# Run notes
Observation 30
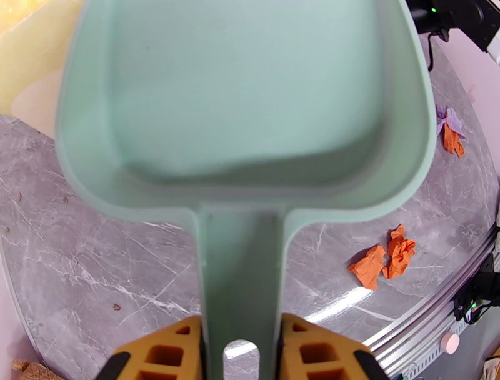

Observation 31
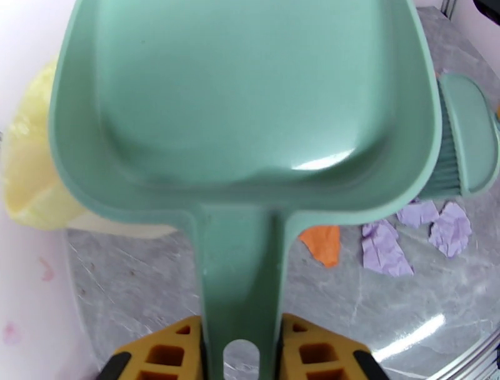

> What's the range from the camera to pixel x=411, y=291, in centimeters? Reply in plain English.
Looking through the camera, pixel x=411, y=291 is about 30.3cm away.
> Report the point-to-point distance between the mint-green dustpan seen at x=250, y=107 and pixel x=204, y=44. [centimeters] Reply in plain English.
The estimated distance from pixel x=204, y=44 to the mint-green dustpan seen at x=250, y=107 is 3.3cm.
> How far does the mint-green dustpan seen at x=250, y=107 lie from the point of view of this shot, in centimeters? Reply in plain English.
The mint-green dustpan seen at x=250, y=107 appears at a camera distance of 9.4cm.
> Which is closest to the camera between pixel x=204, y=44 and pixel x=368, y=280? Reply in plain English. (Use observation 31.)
Between pixel x=204, y=44 and pixel x=368, y=280, the one that comes first in depth is pixel x=204, y=44.
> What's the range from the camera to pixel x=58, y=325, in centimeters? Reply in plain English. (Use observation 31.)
Pixel x=58, y=325 has a depth from the camera of 39.1cm.
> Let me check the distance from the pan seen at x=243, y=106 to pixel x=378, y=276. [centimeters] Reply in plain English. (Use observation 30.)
Going straight from the pan seen at x=243, y=106 to pixel x=378, y=276 covers 36.0cm.
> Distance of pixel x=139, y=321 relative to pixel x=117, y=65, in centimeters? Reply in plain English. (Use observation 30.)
Straight-line distance, pixel x=117, y=65 to pixel x=139, y=321: 31.6cm.
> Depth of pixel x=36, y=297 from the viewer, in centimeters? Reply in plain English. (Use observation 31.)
The range from the camera to pixel x=36, y=297 is 37.5cm.
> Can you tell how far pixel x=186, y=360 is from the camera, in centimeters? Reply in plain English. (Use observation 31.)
The z-distance from the camera to pixel x=186, y=360 is 6.2cm.
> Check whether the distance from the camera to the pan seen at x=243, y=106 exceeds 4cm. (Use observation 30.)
yes
